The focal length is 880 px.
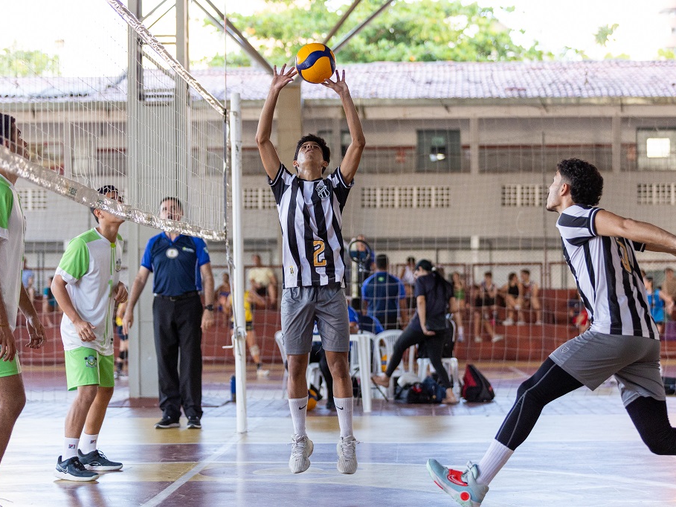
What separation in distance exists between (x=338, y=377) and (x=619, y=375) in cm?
191

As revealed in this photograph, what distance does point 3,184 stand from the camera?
4608mm

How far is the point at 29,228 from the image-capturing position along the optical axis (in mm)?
23813

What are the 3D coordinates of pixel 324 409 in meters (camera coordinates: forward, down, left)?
(10.27, 1.83, 0.16)

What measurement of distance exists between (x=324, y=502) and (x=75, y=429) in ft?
6.54

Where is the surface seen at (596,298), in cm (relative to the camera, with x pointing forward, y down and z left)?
(440, 23, -130)

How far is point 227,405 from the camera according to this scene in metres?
10.8

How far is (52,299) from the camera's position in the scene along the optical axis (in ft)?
65.5

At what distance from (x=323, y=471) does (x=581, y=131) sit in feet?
59.8

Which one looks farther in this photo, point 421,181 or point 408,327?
point 421,181

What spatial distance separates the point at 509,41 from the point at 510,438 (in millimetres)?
31168

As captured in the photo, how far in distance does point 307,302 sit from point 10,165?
2.02 meters

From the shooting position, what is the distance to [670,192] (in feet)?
78.2

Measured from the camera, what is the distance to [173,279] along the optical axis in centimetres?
871

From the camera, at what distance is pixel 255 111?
21755mm

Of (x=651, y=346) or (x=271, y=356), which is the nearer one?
(x=651, y=346)

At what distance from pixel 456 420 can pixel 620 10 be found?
37656mm

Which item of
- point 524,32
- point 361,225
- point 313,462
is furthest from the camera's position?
point 524,32

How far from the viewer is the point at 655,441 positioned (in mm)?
4353

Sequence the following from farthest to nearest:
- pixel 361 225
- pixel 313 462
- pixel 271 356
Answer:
pixel 361 225 → pixel 271 356 → pixel 313 462

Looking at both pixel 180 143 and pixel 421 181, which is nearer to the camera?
pixel 180 143

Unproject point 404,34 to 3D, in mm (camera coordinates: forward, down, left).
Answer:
(33587, -8386, -2563)

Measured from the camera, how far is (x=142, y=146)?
34.9ft
